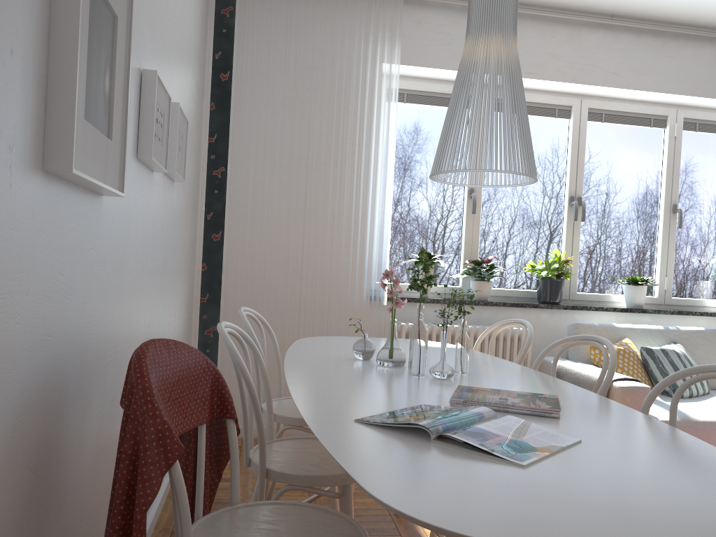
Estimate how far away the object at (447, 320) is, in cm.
197.7
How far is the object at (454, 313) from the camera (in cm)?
212.5
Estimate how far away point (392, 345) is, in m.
2.14
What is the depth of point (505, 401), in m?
1.62
